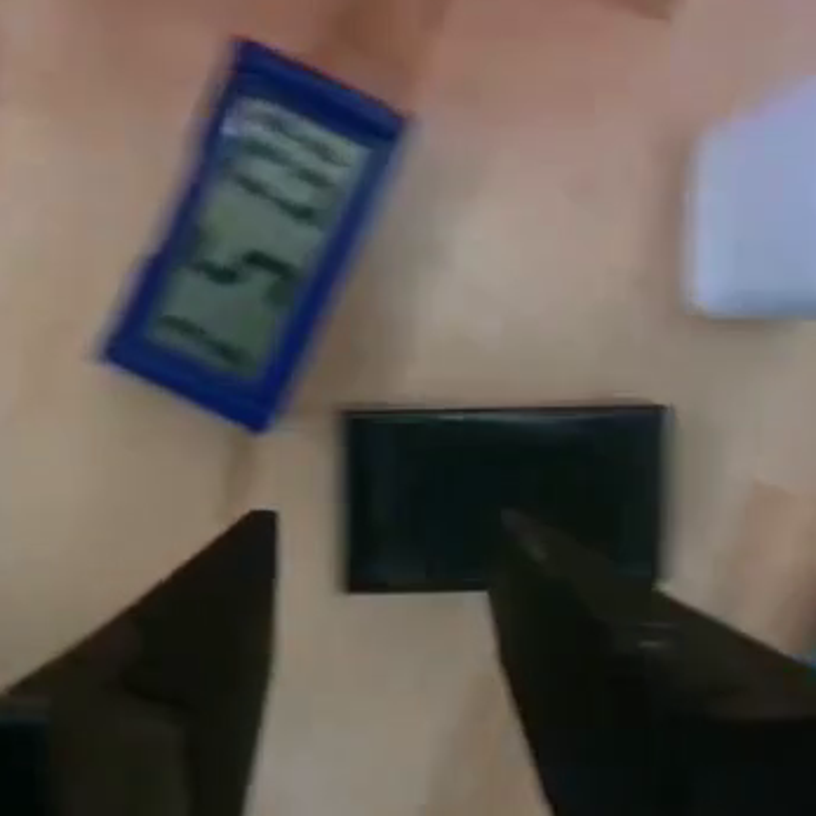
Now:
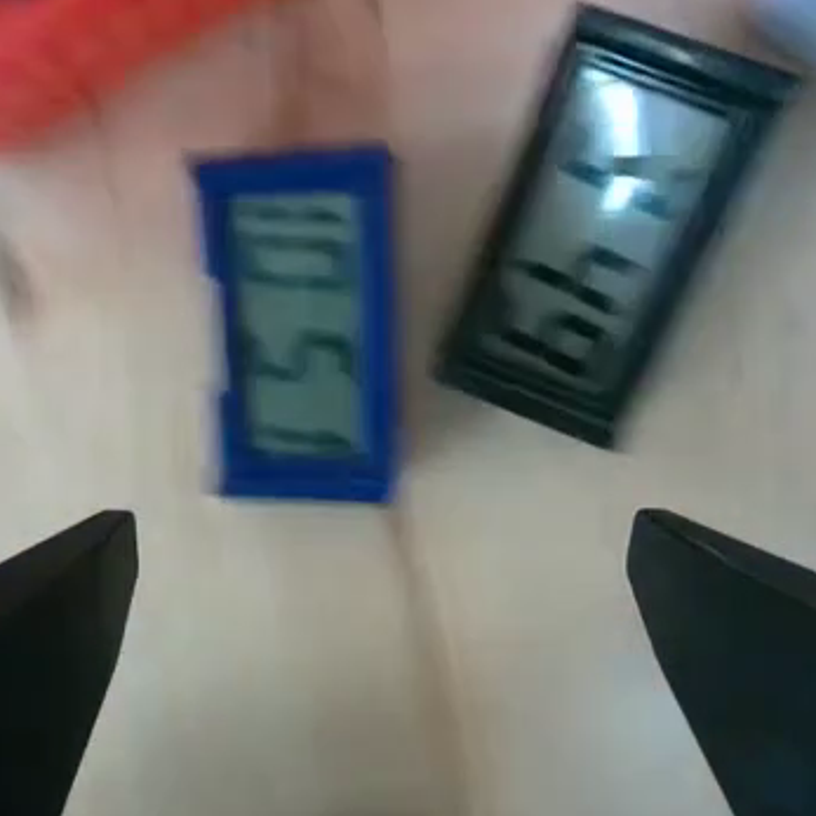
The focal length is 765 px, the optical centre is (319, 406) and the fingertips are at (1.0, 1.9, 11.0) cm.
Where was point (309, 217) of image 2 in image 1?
[310, 148]
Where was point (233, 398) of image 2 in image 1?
[157, 274]
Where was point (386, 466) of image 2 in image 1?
[275, 397]
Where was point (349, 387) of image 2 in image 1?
[274, 315]
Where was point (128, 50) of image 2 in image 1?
out of view
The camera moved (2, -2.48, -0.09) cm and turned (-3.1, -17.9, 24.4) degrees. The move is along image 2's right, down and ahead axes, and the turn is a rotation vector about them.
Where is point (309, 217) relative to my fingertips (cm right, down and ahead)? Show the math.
Match in image 1: (310, 148)
Lens distortion: small
Corrected for the turn = (310, 148) rotated by (3.1, 17.9, -24.4) degrees = (428, 72)
Shift in y = 72 - 217 = -145 px
Pixels from centre = 72 - 406 = -334 px
Depth = (focal length · move down - pixels from centre · move ahead) / shift = (765 · (-2.48) - (-334) · (-0.09)) / (-145) = (-1897.2 - 30.06) / (-145) = -1927.26 / (-145) = 13.3 cm
Right of the camera = (x - centre x) · depth / focal length = (309 - 319) · 13.3 / 765 = -0.2 cm
Down from the camera = (y - centre y) · depth / focal length = (217 - 406) · 13.3 / 765 = -3.3 cm
From the fingertips = (right, down, depth) - fingertips = (-0.2, -3.3, 13.3) - (1.0, 1.9, 11.0) = (-1.2, -5.2, 2.3) cm
If I closed now, would that point be between the fingertips? no
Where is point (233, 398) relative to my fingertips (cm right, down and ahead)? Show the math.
Match in image 1: (157, 274)
Lens distortion: small
Corrected for the turn = (157, 274) rotated by (3.1, 17.9, -24.4) degrees = (343, 264)
Shift in y = 264 - 398 = -134 px
Pixels from centre = 264 - 406 = -142 px
Depth = (focal length · move down - pixels from centre · move ahead) / shift = (765 · (-2.48) - (-142) · (-0.09)) / (-134) = (-1897.2 - 12.78) / (-134) = -1909.98 / (-134) = 14.3 cm
Right of the camera = (x - centre x) · depth / focal length = (233 - 319) · 14.3 / 765 = -1.6 cm
Down from the camera = (y - centre y) · depth / focal length = (398 - 406) · 14.3 / 765 = -0.1 cm
From the fingertips = (right, down, depth) - fingertips = (-1.6, -0.1, 14.3) - (1.0, 1.9, 11.0) = (-2.6, -2.0, 3.3) cm
If I closed now, would that point be between the fingertips? no
